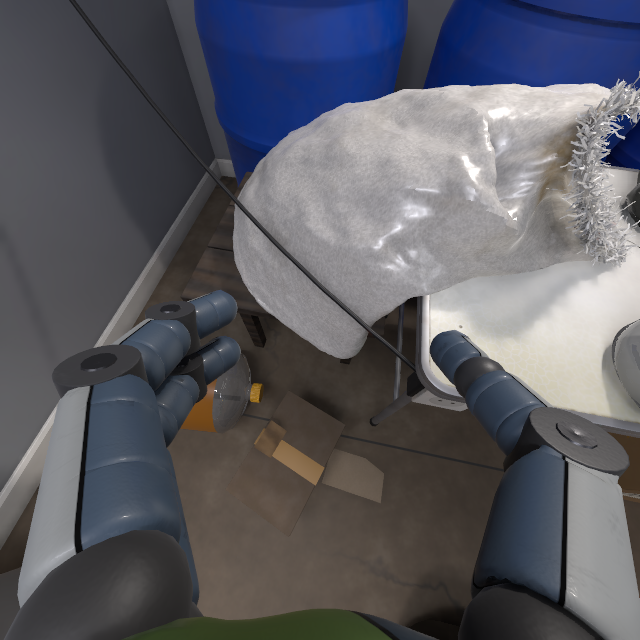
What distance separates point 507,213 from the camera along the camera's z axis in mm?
361

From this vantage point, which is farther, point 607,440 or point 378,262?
point 378,262

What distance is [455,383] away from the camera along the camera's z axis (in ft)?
0.345

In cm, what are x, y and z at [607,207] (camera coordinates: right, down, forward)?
(55.4, -21.7, 52.6)

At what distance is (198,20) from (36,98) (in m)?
0.470

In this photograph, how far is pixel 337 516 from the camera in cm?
87.0

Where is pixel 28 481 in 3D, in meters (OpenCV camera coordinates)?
(-0.913, 0.506, 0.855)

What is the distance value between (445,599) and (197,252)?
161.3cm

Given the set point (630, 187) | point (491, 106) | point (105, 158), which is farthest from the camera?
point (105, 158)

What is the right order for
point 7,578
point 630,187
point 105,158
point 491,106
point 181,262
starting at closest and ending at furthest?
point 491,106, point 630,187, point 7,578, point 105,158, point 181,262

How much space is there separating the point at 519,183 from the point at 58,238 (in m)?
1.159

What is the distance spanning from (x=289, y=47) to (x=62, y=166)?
732 mm

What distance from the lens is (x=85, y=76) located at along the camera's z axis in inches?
32.12

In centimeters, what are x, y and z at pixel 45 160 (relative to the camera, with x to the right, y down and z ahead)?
(-75.9, -44.1, 75.4)

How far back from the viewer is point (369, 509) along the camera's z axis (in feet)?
2.890

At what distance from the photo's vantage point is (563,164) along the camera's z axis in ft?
1.172

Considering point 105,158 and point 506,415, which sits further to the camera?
point 105,158

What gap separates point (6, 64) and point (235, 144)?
521mm

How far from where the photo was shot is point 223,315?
112 mm

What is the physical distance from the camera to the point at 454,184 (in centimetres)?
36.4

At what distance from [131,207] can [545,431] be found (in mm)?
1358

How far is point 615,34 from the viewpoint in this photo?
504 millimetres

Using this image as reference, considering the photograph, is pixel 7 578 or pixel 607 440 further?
pixel 7 578
